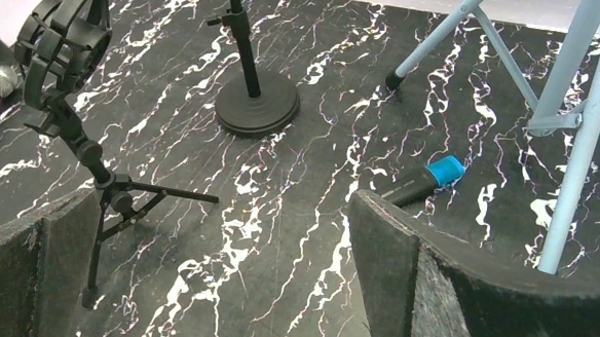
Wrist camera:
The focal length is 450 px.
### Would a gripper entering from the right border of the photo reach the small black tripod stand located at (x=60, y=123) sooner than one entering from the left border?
no

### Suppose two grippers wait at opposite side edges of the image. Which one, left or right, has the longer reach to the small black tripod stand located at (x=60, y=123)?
right

